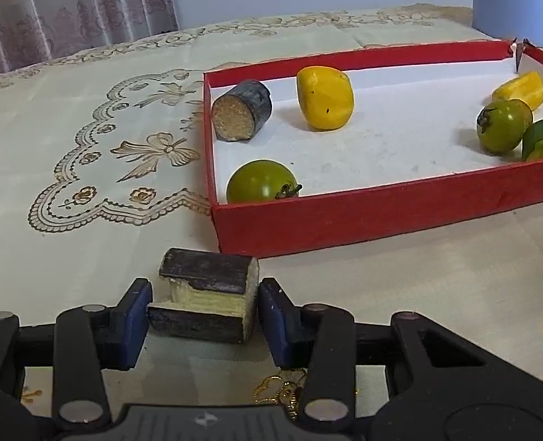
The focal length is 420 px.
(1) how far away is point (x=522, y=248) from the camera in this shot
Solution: The depth is 18.3 cm.
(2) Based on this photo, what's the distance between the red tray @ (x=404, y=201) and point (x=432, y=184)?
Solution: Estimated: 1.5 cm.
